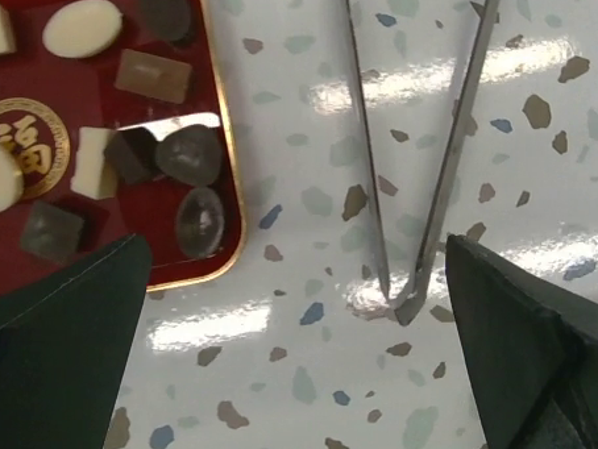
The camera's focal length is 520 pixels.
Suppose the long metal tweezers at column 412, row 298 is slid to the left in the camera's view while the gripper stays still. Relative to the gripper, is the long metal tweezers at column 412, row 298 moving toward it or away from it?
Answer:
Toward it
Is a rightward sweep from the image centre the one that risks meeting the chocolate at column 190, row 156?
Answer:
No
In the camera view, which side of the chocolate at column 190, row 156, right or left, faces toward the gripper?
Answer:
Right
